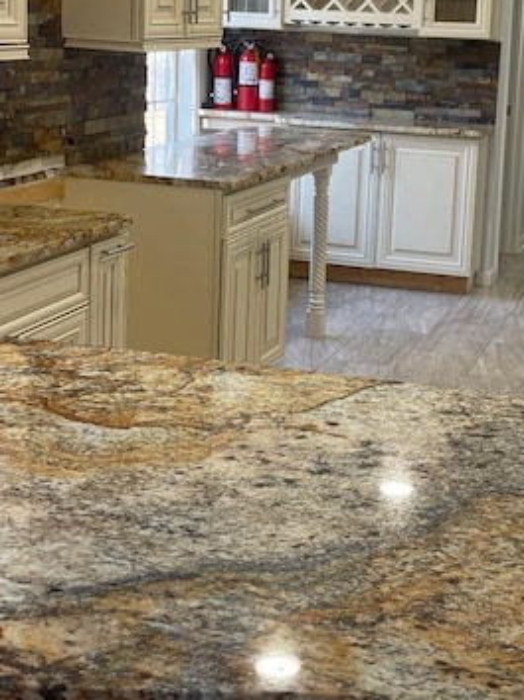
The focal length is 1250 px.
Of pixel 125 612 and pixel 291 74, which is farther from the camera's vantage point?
pixel 291 74

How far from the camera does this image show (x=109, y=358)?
6.91 ft

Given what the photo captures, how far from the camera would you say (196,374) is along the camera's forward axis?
2036mm

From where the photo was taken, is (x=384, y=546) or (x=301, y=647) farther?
(x=384, y=546)

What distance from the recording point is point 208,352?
4.30m

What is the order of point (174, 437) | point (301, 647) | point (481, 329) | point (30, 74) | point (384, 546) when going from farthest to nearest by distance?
point (481, 329) > point (30, 74) > point (174, 437) > point (384, 546) > point (301, 647)

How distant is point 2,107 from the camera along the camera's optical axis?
13.0ft

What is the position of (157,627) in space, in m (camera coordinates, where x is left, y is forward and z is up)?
(0.10, 1.23, -0.26)

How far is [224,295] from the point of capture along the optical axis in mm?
4264

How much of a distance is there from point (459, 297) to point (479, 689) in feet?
18.2

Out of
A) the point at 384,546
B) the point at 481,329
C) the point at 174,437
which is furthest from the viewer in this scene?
the point at 481,329

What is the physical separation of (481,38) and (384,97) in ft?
2.28

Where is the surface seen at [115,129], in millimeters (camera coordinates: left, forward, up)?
(559, 4734, 843)

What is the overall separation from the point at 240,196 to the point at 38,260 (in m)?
1.29

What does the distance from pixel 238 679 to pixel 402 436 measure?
70 cm

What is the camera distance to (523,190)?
7782mm

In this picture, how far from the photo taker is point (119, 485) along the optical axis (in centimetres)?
158

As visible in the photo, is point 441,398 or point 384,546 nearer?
point 384,546

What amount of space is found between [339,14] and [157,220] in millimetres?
2760

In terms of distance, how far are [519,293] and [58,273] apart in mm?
3906

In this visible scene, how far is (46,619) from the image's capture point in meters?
1.24

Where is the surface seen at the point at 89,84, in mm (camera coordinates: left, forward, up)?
(625, 4489, 966)

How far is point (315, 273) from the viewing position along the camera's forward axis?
5.77 metres
